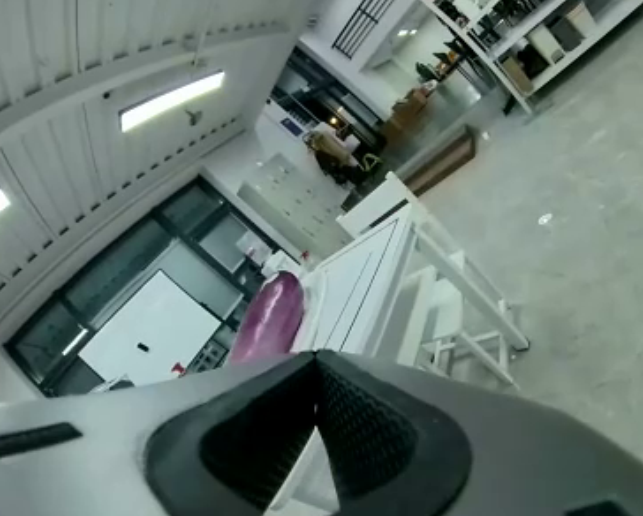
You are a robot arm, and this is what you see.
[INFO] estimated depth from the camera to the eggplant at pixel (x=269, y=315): 0.22 m
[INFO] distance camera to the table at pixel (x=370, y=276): 0.67 m
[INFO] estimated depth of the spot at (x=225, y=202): 4.00 m
